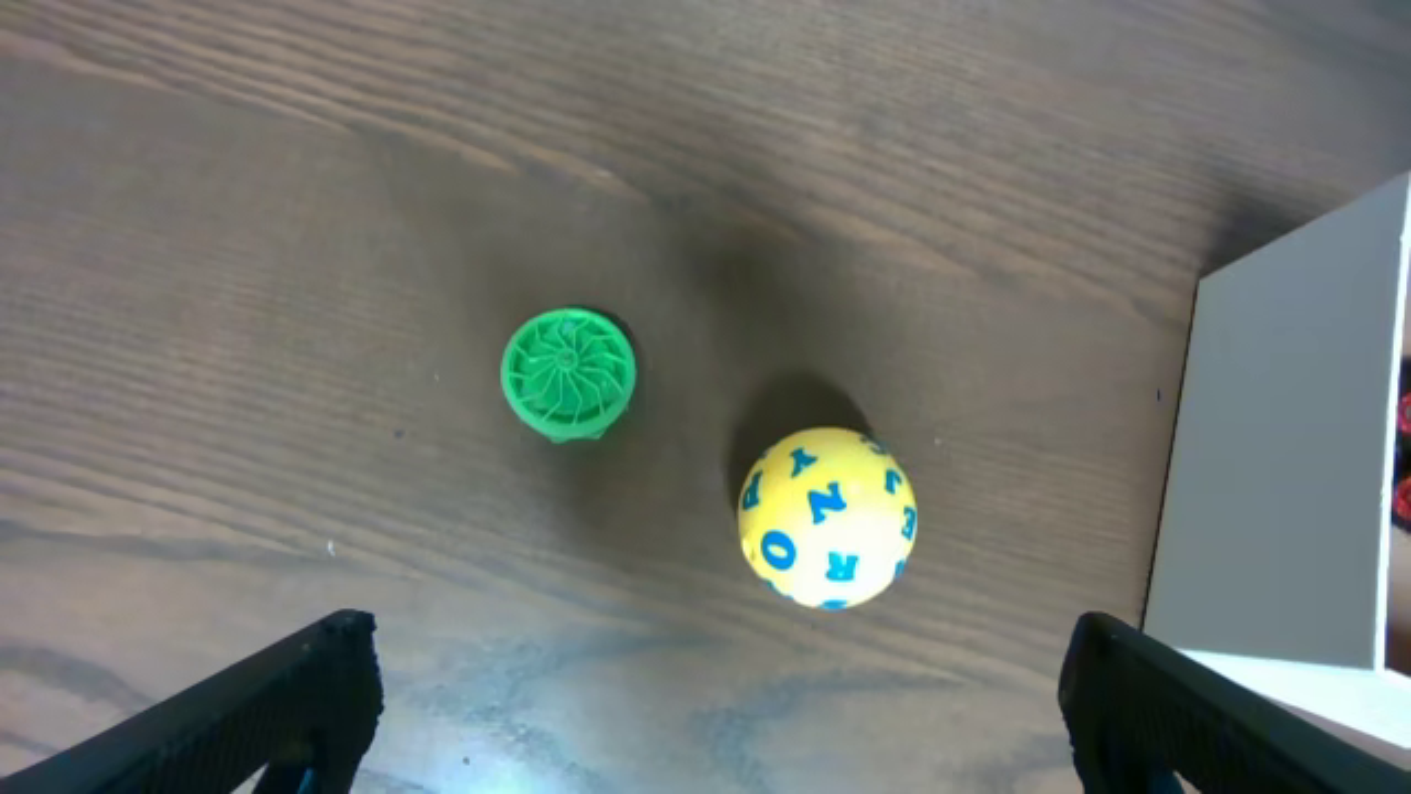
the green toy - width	5.2 centimetres
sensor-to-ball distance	23.9 centimetres
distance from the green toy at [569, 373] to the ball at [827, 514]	11.2 centimetres
